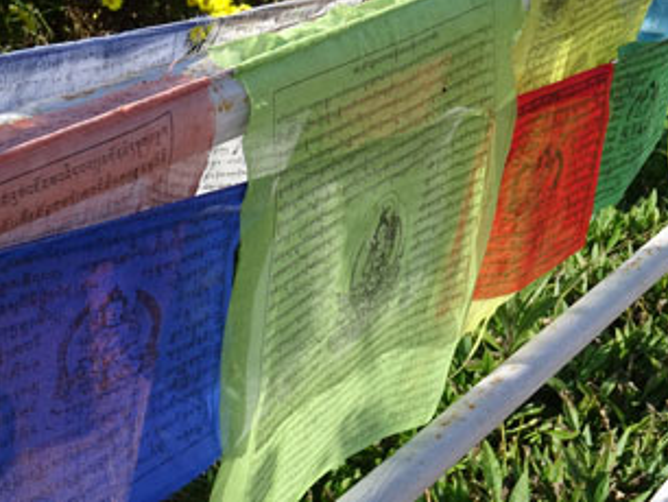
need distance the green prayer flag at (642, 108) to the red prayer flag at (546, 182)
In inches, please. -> 8.3 inches
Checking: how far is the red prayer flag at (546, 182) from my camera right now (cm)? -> 180.1 centimetres
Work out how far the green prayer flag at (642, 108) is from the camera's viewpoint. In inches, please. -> 77.1 inches
